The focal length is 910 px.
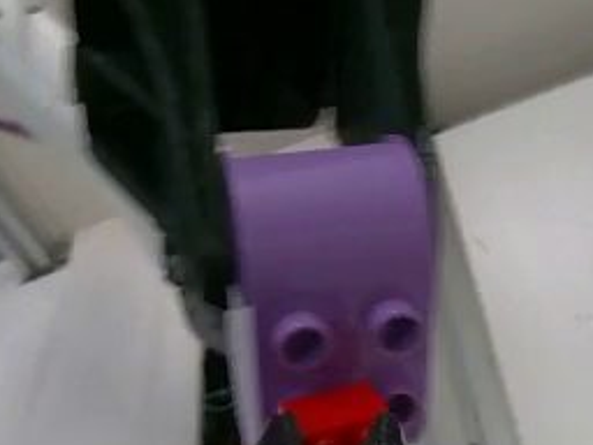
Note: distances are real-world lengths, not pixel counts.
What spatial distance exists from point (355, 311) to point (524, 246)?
0.47 metres

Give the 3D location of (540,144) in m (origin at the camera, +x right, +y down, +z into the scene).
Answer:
(0.182, -0.057, 0.676)

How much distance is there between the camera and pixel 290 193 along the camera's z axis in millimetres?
149

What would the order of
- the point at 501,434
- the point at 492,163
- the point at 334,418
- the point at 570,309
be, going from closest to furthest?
the point at 334,418 → the point at 501,434 → the point at 570,309 → the point at 492,163

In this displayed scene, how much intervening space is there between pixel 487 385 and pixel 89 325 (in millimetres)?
355

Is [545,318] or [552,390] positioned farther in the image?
[545,318]

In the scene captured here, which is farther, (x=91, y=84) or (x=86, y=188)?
(x=86, y=188)

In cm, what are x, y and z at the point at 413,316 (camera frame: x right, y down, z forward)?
(1.9, 1.5, 14.7)

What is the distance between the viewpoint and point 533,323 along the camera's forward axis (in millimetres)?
537

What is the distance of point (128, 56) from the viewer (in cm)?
20.3

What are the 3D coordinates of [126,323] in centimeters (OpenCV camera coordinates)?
(-13.2, 8.0, 72.1)

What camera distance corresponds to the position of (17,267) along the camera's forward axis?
84.1 centimetres

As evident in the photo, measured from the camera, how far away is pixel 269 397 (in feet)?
0.50

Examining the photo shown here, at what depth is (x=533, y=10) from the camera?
0.75 m

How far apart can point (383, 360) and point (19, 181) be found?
723mm

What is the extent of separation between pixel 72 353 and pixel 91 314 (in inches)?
1.77

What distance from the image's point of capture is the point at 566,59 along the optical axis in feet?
2.53

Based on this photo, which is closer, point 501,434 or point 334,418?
point 334,418

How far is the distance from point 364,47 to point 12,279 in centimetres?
73.5

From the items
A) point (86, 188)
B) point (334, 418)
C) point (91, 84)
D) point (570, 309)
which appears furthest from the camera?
point (86, 188)

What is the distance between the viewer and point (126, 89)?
0.20 metres

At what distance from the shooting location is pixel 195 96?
0.17 meters

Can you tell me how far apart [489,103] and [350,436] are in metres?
0.69
